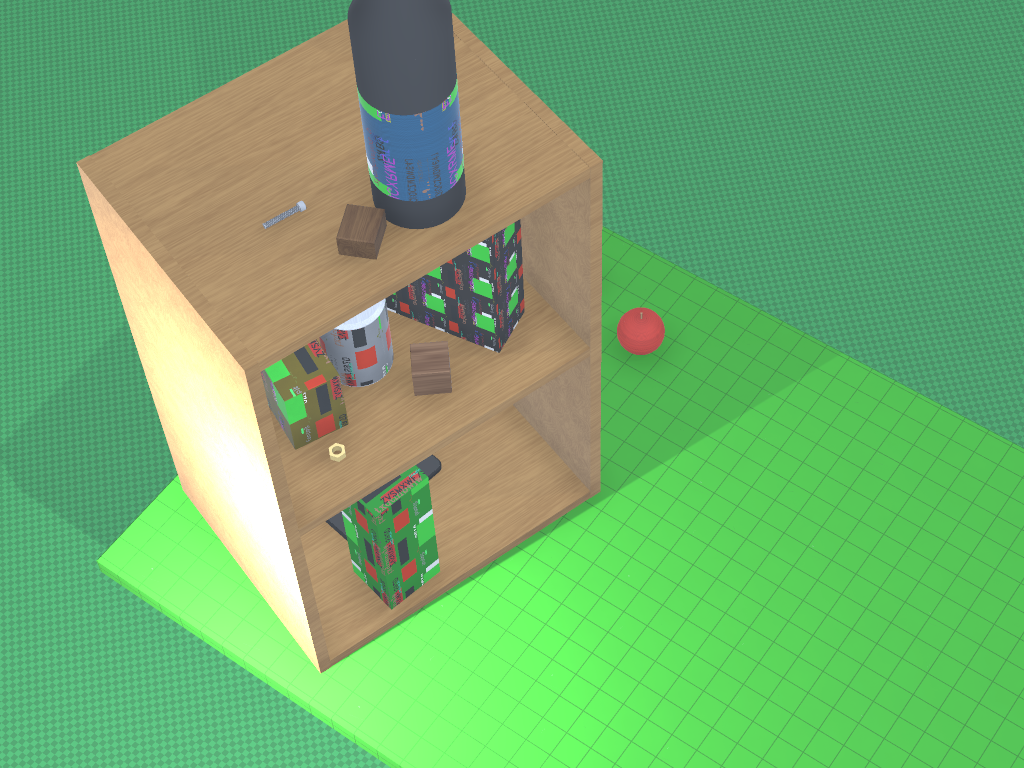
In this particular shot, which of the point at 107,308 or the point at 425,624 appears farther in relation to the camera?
the point at 107,308

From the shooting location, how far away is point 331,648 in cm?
223.1

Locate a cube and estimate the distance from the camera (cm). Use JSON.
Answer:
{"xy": [430, 368], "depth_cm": 204.1}

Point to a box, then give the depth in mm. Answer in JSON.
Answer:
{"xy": [394, 537], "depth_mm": 2146}

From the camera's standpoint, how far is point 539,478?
2351 millimetres

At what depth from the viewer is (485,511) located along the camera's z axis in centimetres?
232.7

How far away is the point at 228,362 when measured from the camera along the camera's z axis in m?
1.774

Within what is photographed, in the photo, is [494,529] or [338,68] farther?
[494,529]

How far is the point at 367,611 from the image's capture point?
225.7 cm

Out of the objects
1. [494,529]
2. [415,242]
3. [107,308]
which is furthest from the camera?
[107,308]

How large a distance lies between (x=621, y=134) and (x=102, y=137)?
3.165 ft

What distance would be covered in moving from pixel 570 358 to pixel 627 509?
314 millimetres

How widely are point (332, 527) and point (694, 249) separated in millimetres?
1330

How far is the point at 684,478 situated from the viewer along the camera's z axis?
7.747ft

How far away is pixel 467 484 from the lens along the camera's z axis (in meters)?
2.349

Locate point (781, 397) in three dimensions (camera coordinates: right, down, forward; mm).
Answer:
(332, 17, 2423)

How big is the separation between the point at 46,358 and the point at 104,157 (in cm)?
155.9

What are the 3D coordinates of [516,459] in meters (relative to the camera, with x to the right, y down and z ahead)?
(0.005, 0.091, 2.367)

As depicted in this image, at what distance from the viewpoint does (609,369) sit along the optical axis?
2.455m
